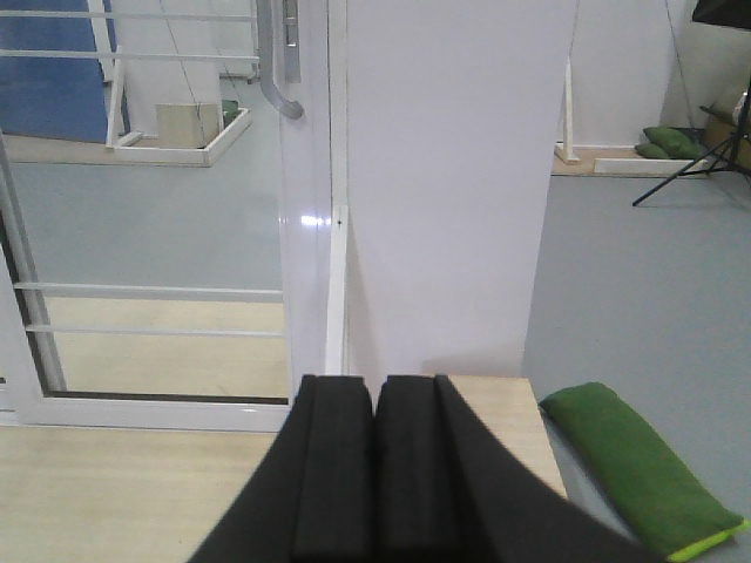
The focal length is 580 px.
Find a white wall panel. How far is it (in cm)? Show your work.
Position in the image: (446, 176)
Edge pixels: (350, 193), (547, 193)
Size in the image = 547 - 350 = 197 px
Actual size ~ 37.4 cm
Depth = focal length * actual size / size in the image = 580 * 37.4 / 197 = 110.1 cm
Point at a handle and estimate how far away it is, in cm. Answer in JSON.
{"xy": [266, 53], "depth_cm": 98.5}
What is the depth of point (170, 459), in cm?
128.7
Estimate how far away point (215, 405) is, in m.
1.350
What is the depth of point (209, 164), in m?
1.140
